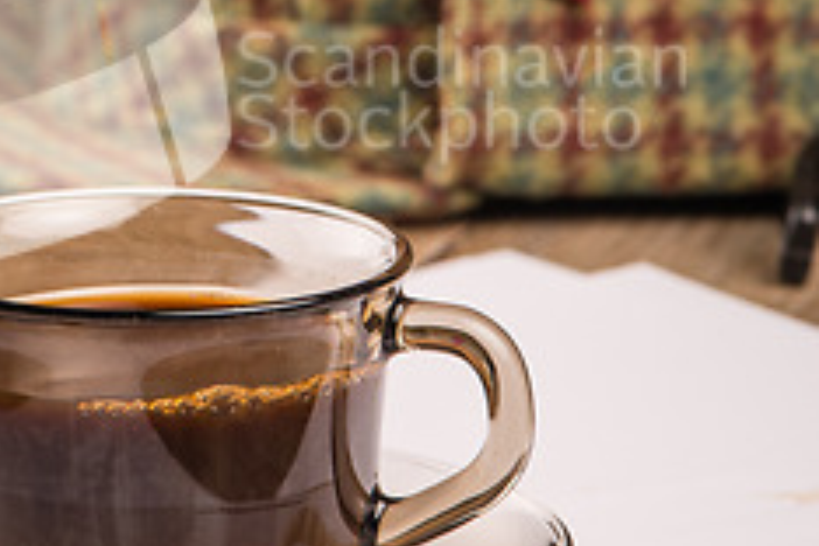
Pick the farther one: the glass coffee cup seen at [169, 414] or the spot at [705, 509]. spot at [705, 509]
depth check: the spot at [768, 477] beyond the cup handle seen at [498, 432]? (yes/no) Yes
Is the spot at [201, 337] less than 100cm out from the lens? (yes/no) Yes
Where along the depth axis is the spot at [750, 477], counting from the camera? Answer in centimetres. 70.9
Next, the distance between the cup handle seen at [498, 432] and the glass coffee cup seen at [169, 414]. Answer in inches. 2.7
